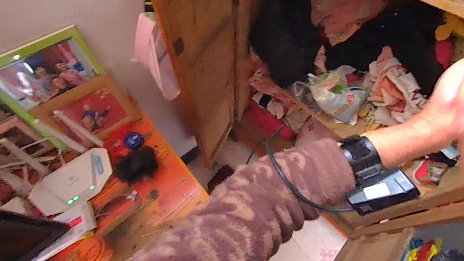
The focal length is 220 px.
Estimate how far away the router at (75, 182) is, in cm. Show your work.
Edges: (29, 201), (108, 154)
True span ≈ 25.2 cm
Apparent span = √((108 - 29)² + (201 - 154)²) = 92 px
Distance = focal length · true span / apparent span = 220 · 25.2 / 92 = 60.3 cm
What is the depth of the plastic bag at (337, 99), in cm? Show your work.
Edges: (343, 65), (343, 122)
True span ≈ 20.3 cm
Apparent span = 122 - 65 = 57 px
Distance = focal length · true span / apparent span = 220 · 20.3 / 57 = 78.4 cm
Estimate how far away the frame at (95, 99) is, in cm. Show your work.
Edges: (29, 110), (141, 116)
True span ≈ 33.2 cm
Apparent span = √((141 - 29)² + (116 - 110)²) = 112 px
Distance = focal length · true span / apparent span = 220 · 33.2 / 112 = 65.2 cm
